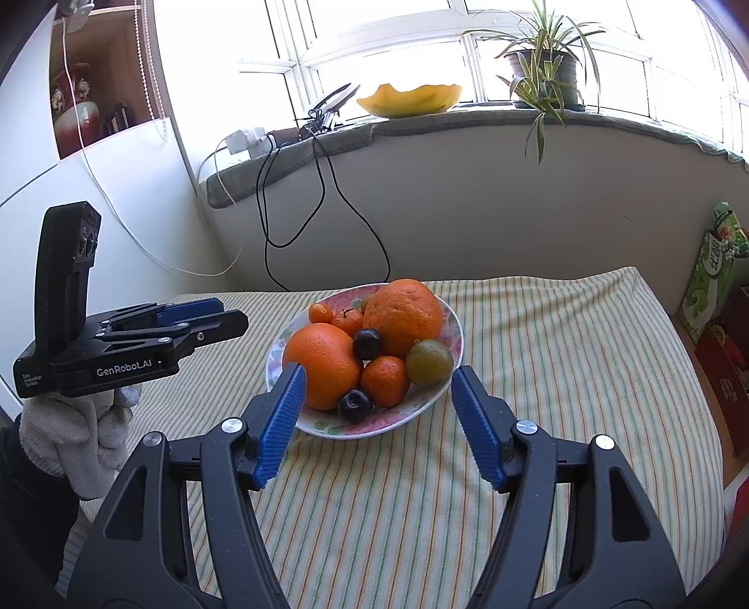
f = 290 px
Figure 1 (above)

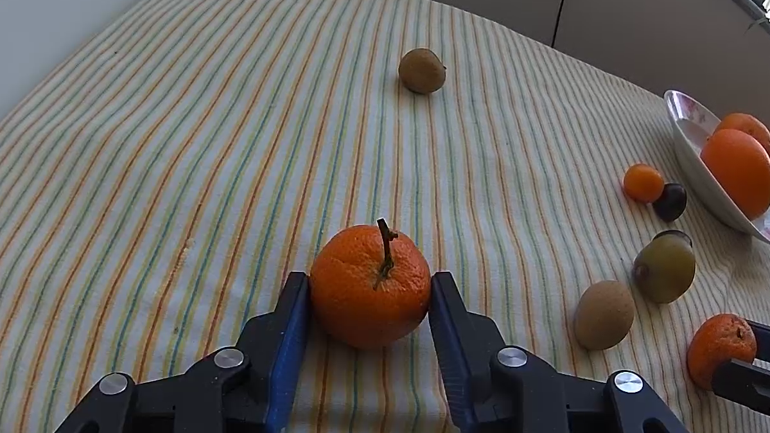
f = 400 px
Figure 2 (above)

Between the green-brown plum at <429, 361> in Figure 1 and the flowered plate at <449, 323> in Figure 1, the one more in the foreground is the green-brown plum.
